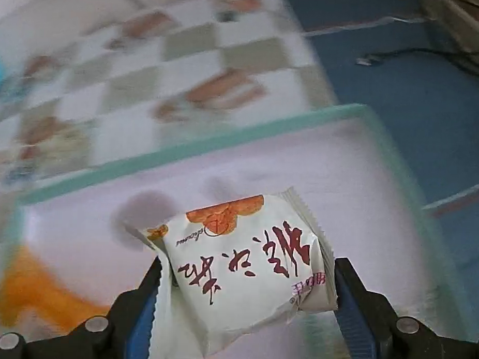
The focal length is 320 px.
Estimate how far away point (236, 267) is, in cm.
10.5
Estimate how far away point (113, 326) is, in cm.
7.3
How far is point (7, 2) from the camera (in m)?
0.327
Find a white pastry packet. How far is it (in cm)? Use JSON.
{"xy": [247, 263], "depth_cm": 10.6}
